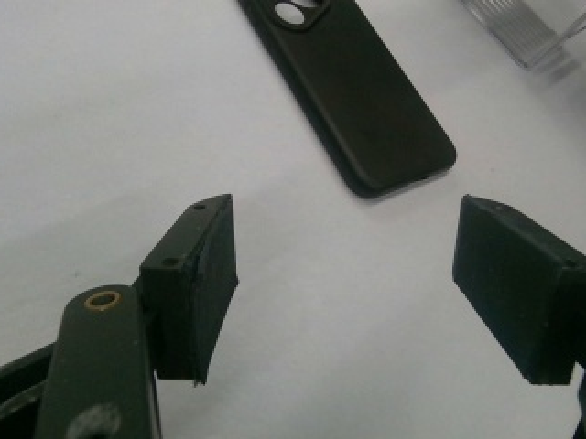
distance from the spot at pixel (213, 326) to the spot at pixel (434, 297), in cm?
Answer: 13.2cm
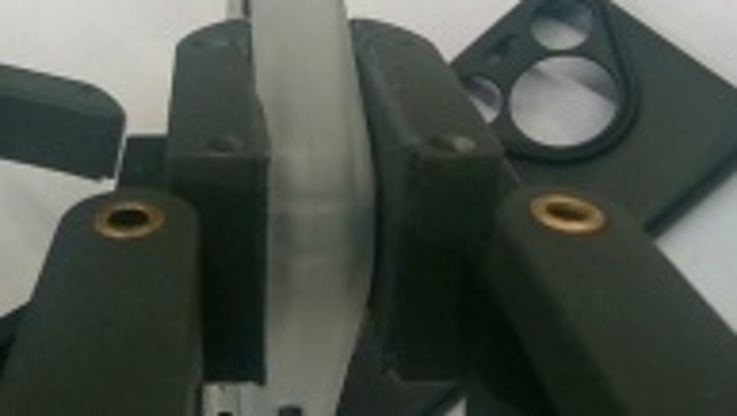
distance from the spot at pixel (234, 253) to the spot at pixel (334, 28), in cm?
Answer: 3.5cm
